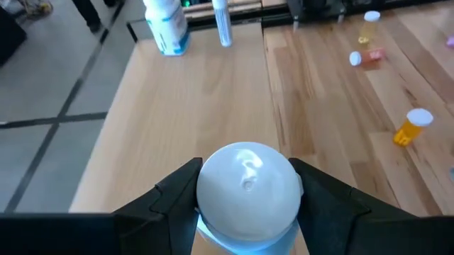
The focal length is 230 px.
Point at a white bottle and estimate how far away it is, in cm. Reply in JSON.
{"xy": [164, 15], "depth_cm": 28.3}
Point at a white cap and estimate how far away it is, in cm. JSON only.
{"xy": [420, 117], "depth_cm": 30.5}
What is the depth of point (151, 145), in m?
0.238
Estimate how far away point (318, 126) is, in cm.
39.4
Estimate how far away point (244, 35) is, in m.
0.324
